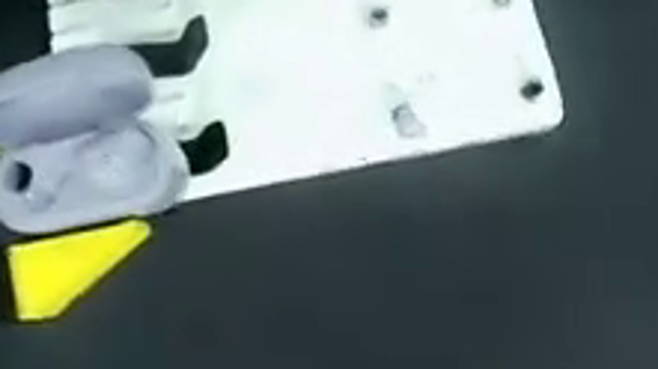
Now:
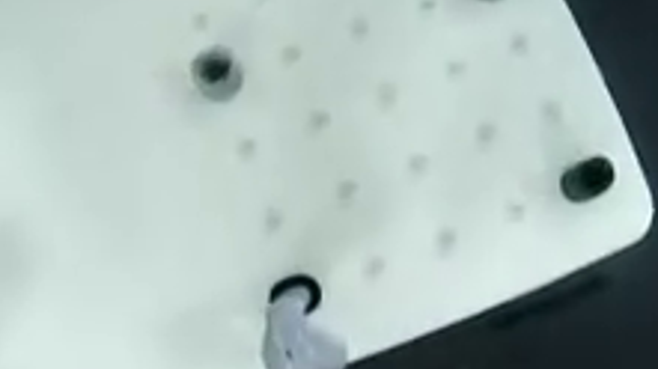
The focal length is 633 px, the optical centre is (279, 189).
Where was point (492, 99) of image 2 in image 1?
[496, 50]
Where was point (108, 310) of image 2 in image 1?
[314, 114]
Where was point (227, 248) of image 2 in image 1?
[374, 93]
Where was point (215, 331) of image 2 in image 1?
[364, 129]
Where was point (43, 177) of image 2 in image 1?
[286, 49]
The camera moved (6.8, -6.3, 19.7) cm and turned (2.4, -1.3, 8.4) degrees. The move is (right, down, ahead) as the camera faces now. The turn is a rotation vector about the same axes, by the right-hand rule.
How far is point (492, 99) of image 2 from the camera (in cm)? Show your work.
Match in image 1: (496, 50)
Lens distortion: too large to triangulate
Depth by eye ≈ 16.1 cm
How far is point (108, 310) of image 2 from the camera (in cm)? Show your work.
Match in image 1: (314, 114)
Lens distortion: too large to triangulate
Depth by eye ≈ 16.3 cm
